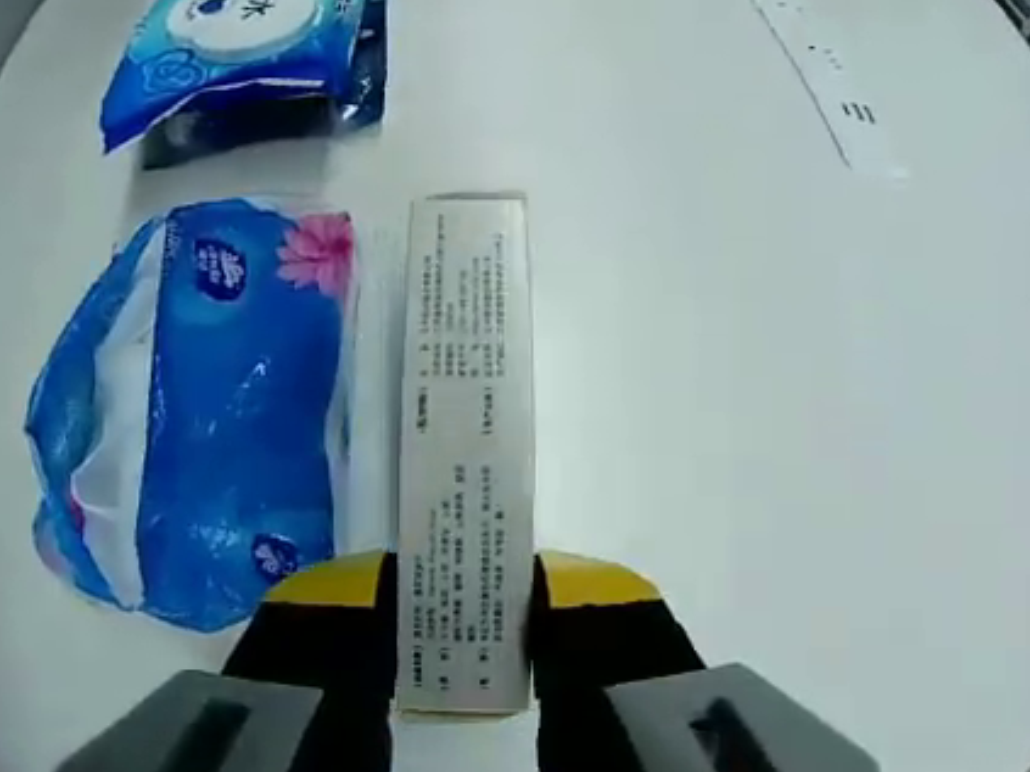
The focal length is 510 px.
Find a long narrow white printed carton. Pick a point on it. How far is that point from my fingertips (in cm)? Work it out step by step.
Where the fingertips would meet: pixel (506, 537), depth ≈ 12.8 cm
Long narrow white printed carton: pixel (466, 449), depth ≈ 9.8 cm
Forward = object depth - fingertip depth = 9.8 - 12.8 = -3.0 cm
Right of the fingertips ≈ -1.1 cm
Down from the fingertips ≈ -3.2 cm
Distance = √(forward² + right² + down²) = √((-3.0)² + (-1.1)² + (-3.2)²) = 4.5 cm
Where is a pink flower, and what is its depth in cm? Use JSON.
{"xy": [320, 254], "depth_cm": 14.6}
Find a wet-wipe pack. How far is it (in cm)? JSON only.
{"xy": [254, 10], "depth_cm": 17.4}
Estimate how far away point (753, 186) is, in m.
0.188
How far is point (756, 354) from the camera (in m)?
0.166
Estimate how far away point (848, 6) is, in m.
0.238
